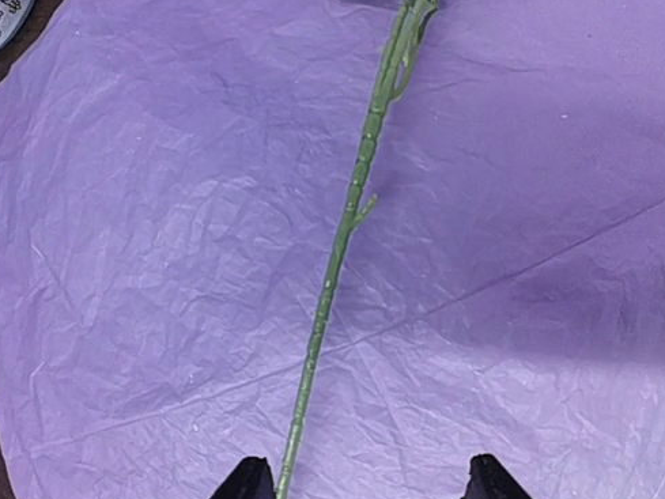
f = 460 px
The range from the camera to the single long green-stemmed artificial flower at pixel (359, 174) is 0.19 m.
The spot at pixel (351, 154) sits 0.19 m from the camera.
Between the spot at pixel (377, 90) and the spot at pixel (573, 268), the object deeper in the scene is the spot at pixel (377, 90).
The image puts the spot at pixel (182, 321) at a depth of 0.21 m.
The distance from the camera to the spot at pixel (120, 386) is 0.21 m.
